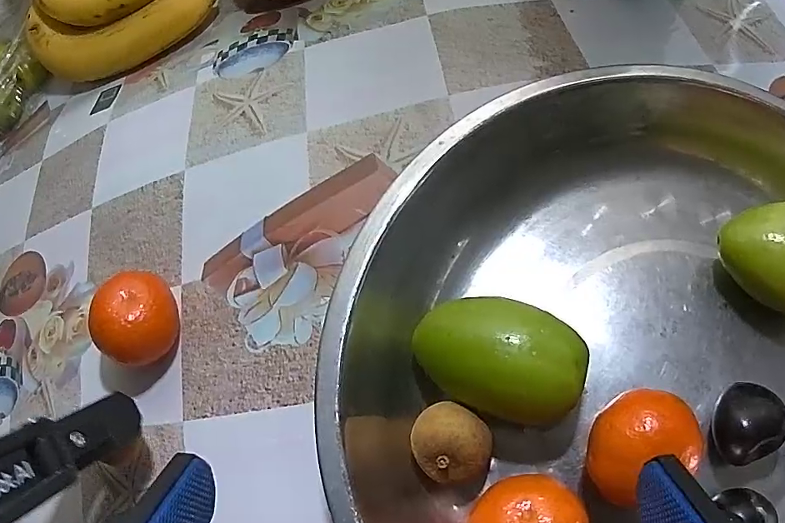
Query: Is the brown fruit at pixel (449, 441) wider than a width of 0.012 metres? Answer in JSON.
Result: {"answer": true}
Query: Is the metal bowl at pixel (579, 197) sitting left or right of the brown fruit at pixel (449, 441) in the photo? Answer in JSON.
Result: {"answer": "right"}
Query: The metal bowl at pixel (579, 197) is the goal: which vertical direction on screen gets the brown fruit at pixel (449, 441) there? Answer in JSON.
Result: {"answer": "up"}
